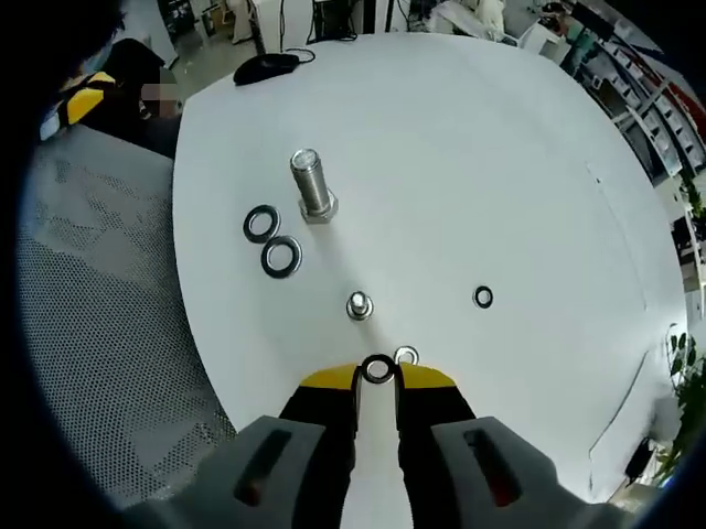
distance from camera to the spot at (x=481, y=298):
184 mm
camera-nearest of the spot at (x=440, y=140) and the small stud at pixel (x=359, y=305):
The small stud at pixel (x=359, y=305)
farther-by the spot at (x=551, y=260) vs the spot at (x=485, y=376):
30 mm
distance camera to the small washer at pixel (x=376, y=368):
128 mm
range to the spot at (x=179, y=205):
197 mm
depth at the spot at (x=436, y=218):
200 mm
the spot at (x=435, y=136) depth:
228 mm
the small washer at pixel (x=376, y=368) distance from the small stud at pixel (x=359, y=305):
58 mm
